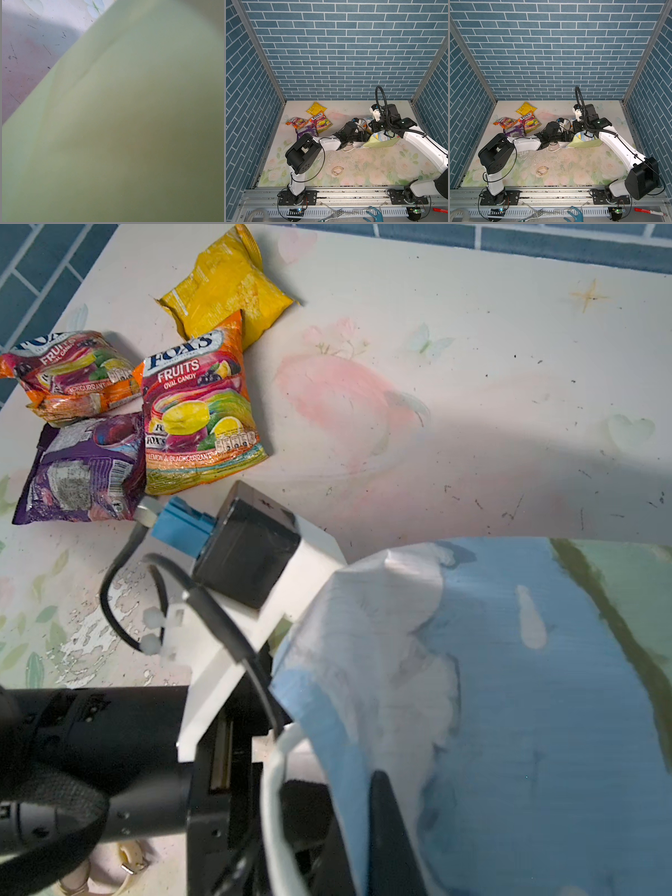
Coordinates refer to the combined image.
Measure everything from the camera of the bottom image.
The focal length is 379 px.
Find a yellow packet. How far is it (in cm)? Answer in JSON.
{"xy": [225, 287], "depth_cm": 39.2}
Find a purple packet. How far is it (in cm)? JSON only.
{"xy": [83, 467], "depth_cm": 37.0}
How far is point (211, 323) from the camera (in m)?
0.401
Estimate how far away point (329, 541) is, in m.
0.149
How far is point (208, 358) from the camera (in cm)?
36.3
